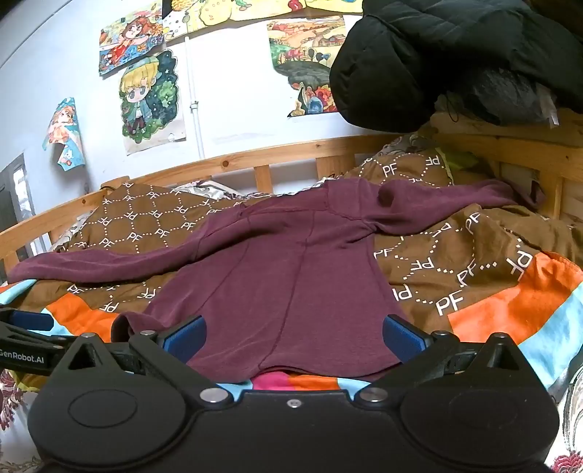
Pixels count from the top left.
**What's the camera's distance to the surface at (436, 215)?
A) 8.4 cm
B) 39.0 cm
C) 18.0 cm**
B)

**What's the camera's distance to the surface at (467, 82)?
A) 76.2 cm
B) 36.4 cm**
B)

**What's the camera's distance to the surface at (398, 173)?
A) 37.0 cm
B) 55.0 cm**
B)

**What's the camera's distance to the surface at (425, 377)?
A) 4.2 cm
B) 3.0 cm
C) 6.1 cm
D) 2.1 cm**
C)

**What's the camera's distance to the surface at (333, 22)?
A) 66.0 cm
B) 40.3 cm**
A)

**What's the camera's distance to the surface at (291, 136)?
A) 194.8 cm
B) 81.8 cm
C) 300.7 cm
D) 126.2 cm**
B)

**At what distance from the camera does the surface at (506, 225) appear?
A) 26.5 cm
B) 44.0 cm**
A)

